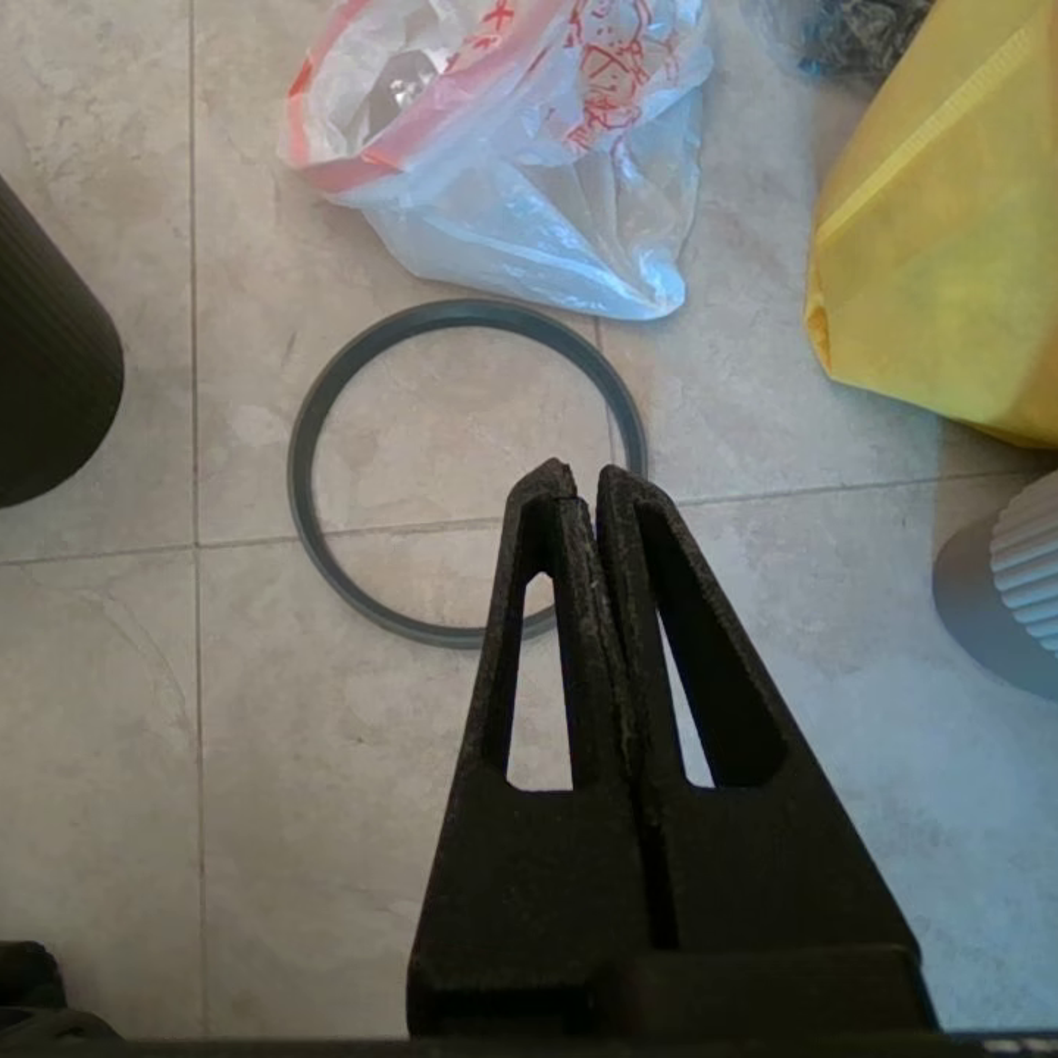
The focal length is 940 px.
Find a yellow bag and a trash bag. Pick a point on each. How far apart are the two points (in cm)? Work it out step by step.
Yellow bag: at (1052, 288), depth ≈ 51.0 cm
Trash bag: at (491, 115), depth ≈ 55.9 cm
Difference across the image ≈ 33.0 cm
Depth difference = 55.9 - 51.0 = 4.9 cm
Total distance = √(difference across the image² + depth difference²) = √(33.0² + 4.9²) = 33.4 cm
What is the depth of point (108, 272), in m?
0.72
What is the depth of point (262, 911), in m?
0.62
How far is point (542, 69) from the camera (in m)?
0.55
